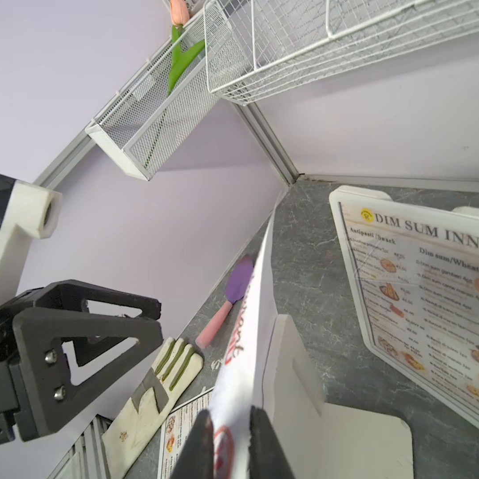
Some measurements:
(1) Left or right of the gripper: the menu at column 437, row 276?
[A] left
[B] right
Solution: [B]
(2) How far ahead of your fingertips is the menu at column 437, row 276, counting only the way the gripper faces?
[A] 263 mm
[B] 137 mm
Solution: [B]
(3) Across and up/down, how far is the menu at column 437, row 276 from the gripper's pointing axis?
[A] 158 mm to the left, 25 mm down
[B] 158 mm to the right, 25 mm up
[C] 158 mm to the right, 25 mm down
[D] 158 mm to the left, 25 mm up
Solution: [C]
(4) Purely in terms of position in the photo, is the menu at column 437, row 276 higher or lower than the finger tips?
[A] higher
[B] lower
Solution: [A]
